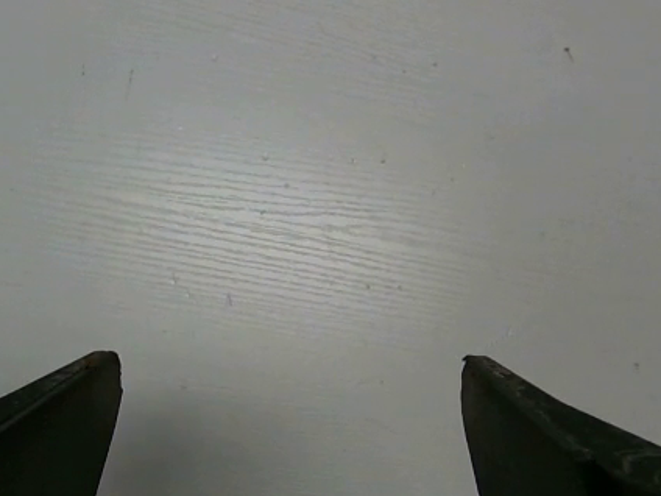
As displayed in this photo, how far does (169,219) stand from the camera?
1.088 feet

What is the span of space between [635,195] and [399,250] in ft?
0.527

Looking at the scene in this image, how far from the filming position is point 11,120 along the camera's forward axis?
32.0cm

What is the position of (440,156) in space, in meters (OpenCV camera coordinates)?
(0.065, -0.053, 0.370)

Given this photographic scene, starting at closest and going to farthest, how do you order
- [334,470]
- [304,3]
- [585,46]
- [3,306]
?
[3,306], [334,470], [304,3], [585,46]

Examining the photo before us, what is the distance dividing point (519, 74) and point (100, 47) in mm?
245

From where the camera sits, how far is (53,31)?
329mm

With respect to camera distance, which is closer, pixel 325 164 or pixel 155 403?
pixel 155 403

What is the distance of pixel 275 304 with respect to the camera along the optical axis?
339 millimetres

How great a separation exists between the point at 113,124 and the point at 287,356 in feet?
0.517

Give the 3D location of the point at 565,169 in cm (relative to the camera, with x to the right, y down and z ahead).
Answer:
(14.4, -4.8, 38.6)

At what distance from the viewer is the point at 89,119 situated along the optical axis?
0.328m

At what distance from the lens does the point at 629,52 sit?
405mm

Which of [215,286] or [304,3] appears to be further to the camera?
[304,3]

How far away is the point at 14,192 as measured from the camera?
31.6 cm

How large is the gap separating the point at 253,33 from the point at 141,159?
0.096 metres

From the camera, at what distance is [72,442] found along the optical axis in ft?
0.388

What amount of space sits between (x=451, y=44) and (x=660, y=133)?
149 millimetres

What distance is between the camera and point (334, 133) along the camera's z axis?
357 mm

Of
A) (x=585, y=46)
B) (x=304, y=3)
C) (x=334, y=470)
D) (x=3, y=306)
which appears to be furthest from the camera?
(x=585, y=46)

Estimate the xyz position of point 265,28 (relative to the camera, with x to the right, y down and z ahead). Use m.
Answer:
(-0.037, -0.123, 0.355)

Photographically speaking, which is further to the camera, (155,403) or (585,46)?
(585,46)

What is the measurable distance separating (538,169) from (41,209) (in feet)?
0.943
